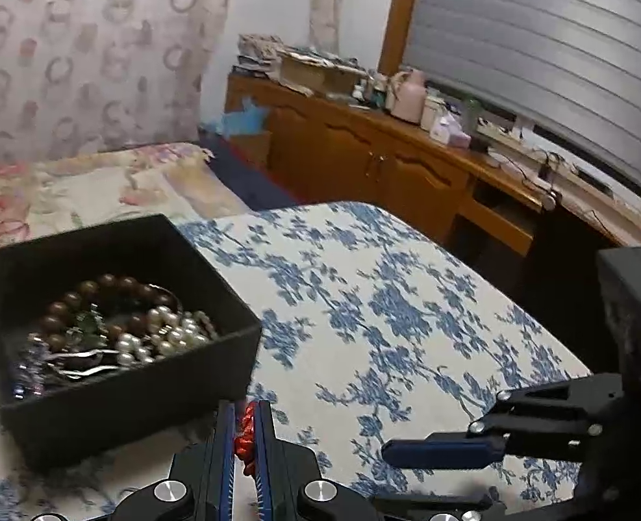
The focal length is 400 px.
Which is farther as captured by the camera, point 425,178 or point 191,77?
point 191,77

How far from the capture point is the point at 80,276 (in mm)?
226

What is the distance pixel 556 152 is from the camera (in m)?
1.370

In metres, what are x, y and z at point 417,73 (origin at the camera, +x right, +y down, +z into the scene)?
(0.454, -0.820, 1.592)

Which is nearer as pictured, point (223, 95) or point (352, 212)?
point (352, 212)

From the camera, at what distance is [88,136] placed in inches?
68.58

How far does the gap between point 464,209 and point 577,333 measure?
0.697 m

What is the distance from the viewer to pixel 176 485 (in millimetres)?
71

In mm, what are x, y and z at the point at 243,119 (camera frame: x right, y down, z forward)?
(-354, -700, 1864)

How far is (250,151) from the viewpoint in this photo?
1.886 m

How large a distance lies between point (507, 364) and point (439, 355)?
0.073 meters

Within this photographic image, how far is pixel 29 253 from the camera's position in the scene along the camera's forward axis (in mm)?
196

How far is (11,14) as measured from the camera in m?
1.144

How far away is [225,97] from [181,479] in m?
2.388

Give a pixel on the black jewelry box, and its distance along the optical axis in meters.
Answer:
(121, 351), 0.185 meters

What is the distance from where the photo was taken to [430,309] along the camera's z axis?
35.0 centimetres

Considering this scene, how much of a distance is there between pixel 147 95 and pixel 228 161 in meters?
0.921

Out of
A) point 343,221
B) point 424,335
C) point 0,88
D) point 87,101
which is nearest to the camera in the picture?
point 424,335
